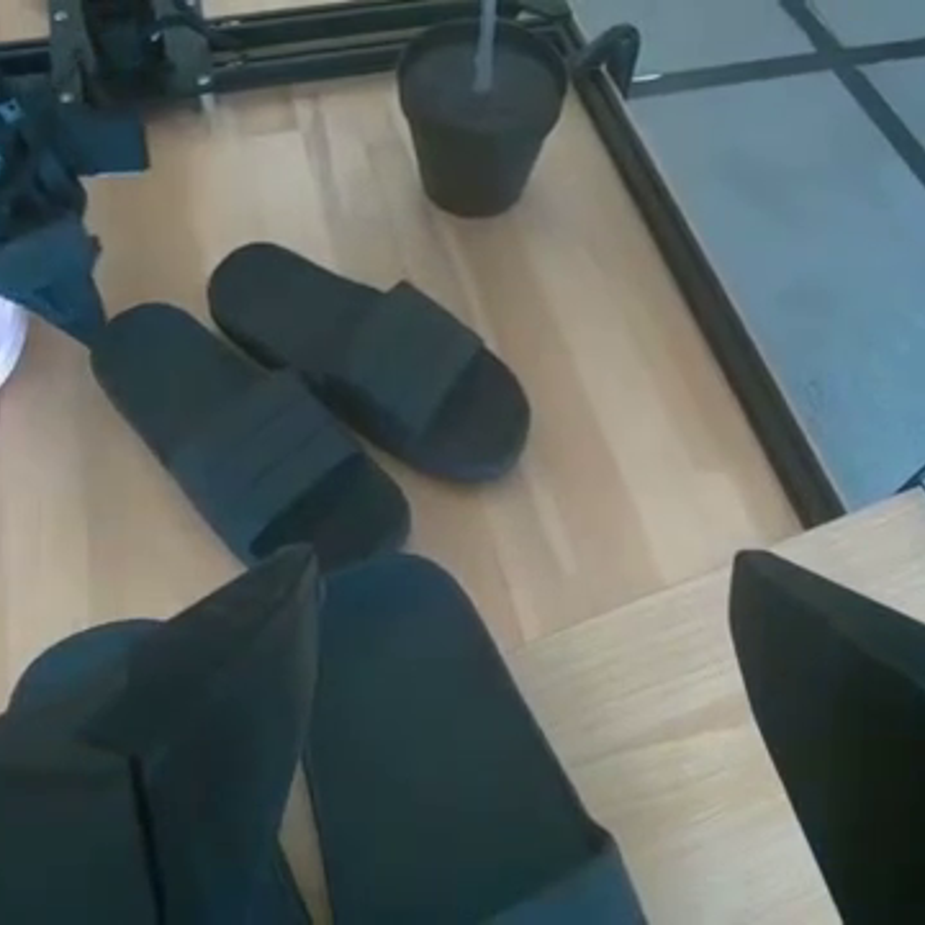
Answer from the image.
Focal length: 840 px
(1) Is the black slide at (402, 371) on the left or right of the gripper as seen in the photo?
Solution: left
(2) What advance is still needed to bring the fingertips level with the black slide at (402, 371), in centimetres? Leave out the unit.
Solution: 39.9
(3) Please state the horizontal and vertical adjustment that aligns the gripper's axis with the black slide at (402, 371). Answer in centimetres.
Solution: 4.6 to the left and 7.3 down
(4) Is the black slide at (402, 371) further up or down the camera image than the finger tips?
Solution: up
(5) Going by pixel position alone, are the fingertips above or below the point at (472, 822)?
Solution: above
